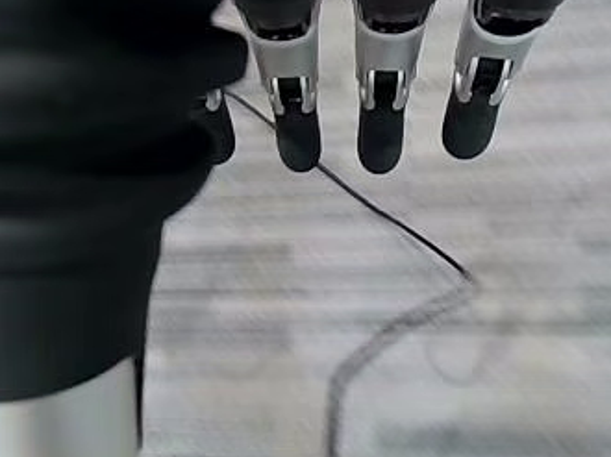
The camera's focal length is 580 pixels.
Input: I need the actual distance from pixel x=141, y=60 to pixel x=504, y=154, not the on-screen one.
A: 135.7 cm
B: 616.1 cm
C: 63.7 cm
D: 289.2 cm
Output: C
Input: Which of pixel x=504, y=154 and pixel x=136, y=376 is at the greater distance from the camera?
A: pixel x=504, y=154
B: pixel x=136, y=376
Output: A
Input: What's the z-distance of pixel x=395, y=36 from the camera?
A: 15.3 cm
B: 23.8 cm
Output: A
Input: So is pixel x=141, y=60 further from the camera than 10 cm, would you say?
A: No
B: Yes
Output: A
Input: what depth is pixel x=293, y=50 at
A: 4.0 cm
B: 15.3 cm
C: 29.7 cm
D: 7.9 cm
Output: B
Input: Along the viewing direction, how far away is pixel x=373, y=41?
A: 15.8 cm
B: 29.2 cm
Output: A
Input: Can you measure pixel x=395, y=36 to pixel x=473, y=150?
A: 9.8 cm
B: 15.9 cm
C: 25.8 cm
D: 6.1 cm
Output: D
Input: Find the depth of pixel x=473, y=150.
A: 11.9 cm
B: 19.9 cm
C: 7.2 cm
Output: B
